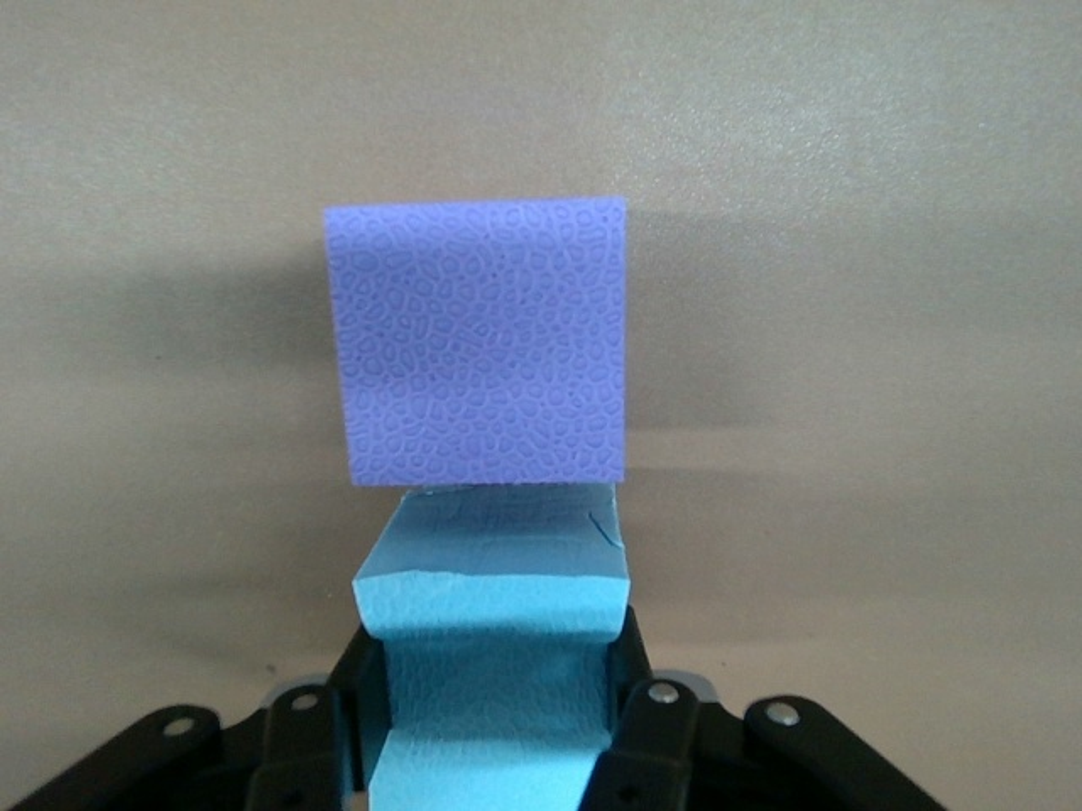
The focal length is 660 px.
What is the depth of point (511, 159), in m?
0.177
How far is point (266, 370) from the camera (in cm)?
19.5
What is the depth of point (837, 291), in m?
0.184
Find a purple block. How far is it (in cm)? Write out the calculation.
Position in the image: (479, 311)
Edges: (336, 343), (622, 340)
Size in pixels = sqrt((622 - 336)**2 + (343 - 340)**2) = 286 px
Physical size ~ 5.6 cm
Depth = focal length * physical size / size in pixels = 660 * 5.6 / 286 = 12.9 cm
